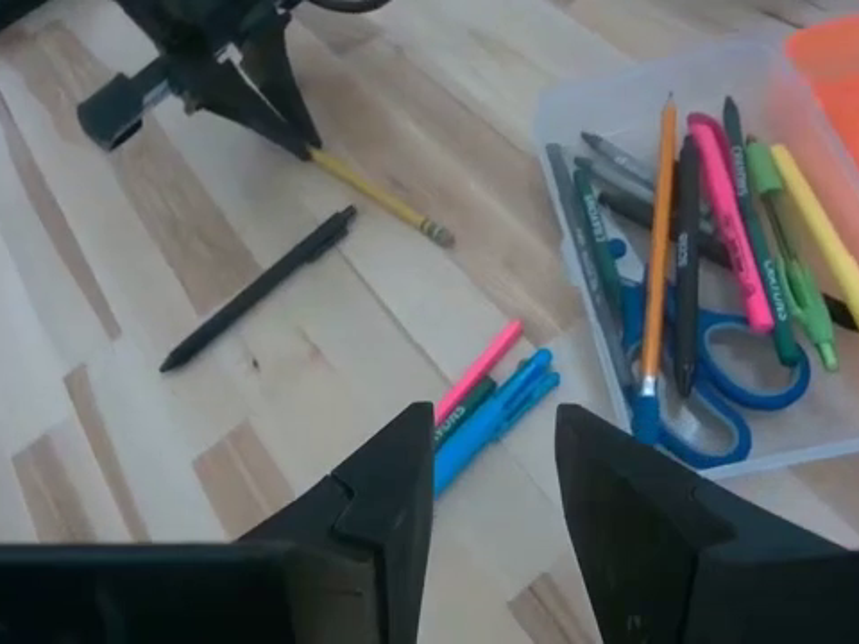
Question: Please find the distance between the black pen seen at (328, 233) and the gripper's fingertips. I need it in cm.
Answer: around 25.9 centimeters

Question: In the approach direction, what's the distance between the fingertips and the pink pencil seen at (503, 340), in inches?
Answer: around 7.0 inches

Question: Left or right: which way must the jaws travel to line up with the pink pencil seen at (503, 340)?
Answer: right

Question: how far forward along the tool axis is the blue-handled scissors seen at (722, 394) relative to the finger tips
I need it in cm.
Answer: around 13.4 centimeters

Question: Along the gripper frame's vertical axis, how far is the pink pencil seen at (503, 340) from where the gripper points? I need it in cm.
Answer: down: 5.5 centimeters

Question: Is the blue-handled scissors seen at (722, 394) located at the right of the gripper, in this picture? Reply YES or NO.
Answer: YES

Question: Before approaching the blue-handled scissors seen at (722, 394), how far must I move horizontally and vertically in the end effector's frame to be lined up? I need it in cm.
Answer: right: 11.4 centimeters; down: 6.3 centimeters

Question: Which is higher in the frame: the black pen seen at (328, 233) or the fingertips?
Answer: the black pen seen at (328, 233)

